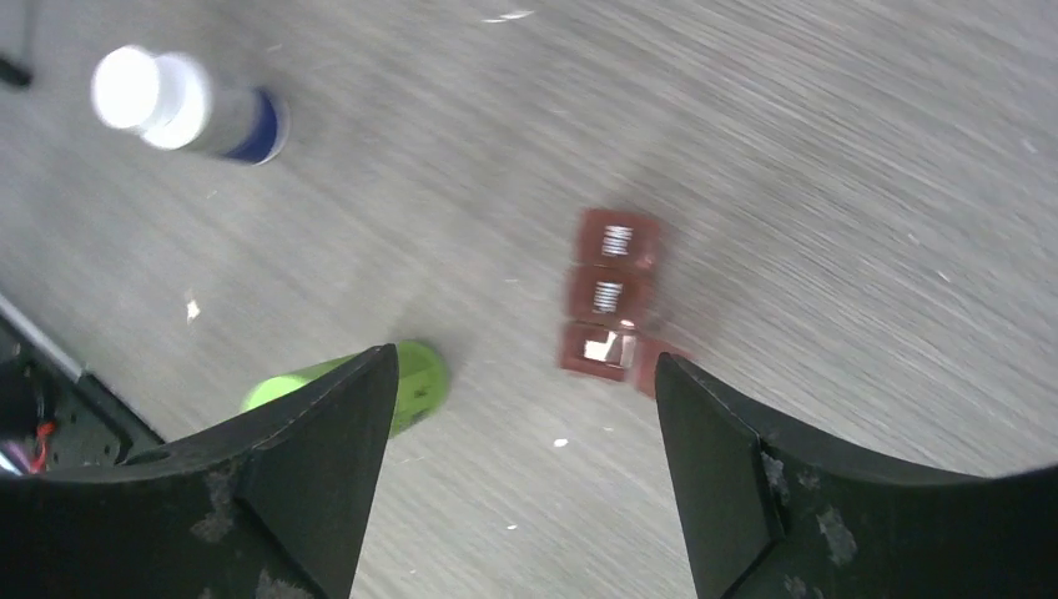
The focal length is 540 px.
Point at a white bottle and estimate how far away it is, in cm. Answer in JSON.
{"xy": [160, 99], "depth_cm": 27.1}
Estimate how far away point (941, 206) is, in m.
0.246
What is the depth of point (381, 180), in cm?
32.9
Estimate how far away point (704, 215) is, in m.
0.277
